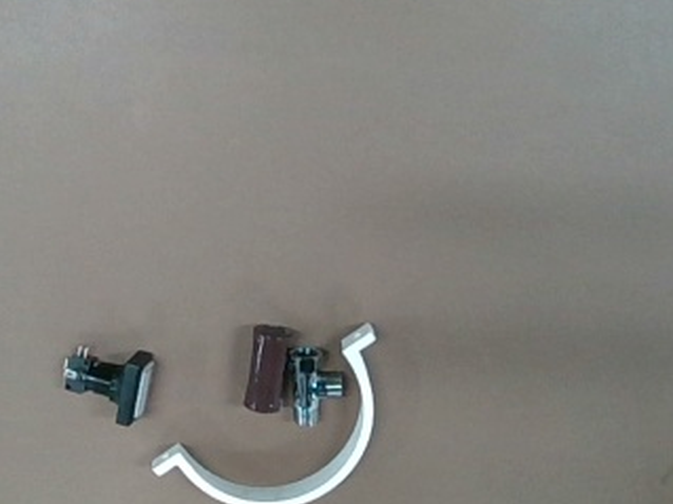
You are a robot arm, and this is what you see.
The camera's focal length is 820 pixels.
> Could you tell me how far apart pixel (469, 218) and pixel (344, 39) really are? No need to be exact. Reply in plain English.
16 centimeters
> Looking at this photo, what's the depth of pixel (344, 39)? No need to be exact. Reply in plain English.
The depth is 58 centimeters.
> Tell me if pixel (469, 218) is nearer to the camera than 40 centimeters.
No.
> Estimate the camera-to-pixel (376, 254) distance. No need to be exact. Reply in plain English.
Somewhere near 61 centimeters.
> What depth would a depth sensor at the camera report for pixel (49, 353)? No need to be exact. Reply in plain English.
Depth: 60 centimeters.
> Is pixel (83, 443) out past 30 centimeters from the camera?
Yes.
